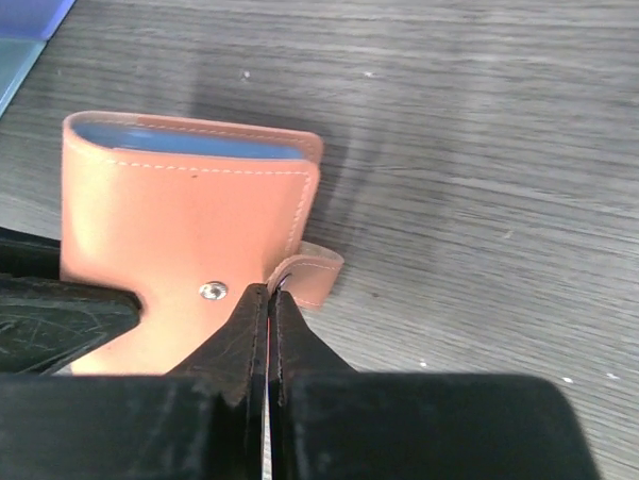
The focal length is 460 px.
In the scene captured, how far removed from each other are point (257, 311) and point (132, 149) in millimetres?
53

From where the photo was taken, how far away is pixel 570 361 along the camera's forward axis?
150 millimetres

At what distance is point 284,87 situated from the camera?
15.9 cm

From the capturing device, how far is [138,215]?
0.413 feet

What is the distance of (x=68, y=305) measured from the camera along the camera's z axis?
13.0cm

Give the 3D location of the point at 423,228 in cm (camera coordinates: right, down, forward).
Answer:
(3.4, -0.4, 15.5)

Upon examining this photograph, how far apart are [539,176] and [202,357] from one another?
10.8 cm

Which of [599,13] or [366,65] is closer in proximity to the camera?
[599,13]

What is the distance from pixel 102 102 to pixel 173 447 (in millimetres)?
195

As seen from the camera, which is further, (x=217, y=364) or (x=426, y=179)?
(x=426, y=179)

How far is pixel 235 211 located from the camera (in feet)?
0.436

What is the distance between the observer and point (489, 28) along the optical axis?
132 mm

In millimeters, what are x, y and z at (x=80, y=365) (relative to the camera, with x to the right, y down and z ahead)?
(-85, 45, 155)

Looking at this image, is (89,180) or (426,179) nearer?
(89,180)

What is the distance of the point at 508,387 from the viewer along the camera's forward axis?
35 mm

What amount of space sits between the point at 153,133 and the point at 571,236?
0.123m

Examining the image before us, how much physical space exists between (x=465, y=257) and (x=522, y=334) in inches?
1.22

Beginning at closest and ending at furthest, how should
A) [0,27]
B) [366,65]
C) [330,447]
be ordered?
[330,447] → [366,65] → [0,27]

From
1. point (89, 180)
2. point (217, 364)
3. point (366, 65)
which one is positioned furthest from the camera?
point (366, 65)

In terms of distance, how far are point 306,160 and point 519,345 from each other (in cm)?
9.2

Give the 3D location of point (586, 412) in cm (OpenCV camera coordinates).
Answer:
(8.5, 5.5, 15.3)

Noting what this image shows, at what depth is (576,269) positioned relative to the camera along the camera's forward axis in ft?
0.466

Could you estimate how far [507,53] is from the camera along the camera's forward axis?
0.435 ft
